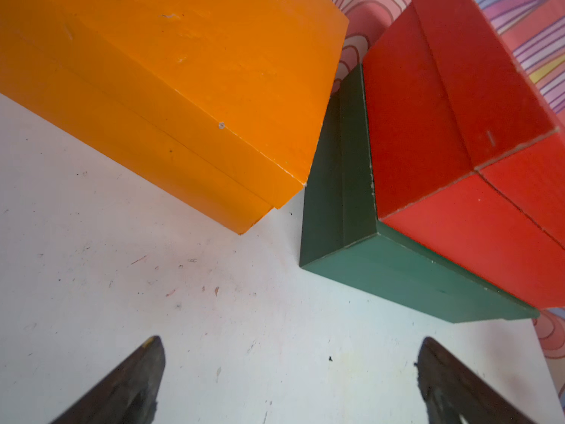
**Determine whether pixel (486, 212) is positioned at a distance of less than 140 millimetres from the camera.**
no

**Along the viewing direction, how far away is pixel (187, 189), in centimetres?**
It's roughly 23.7 centimetres from the lens.

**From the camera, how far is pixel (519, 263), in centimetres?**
24.0 centimetres, roughly.

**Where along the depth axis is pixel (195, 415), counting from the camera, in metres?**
About 0.196 metres.

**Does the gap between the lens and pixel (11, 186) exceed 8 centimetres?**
yes

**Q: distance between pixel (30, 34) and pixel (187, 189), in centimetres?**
13.3 centimetres

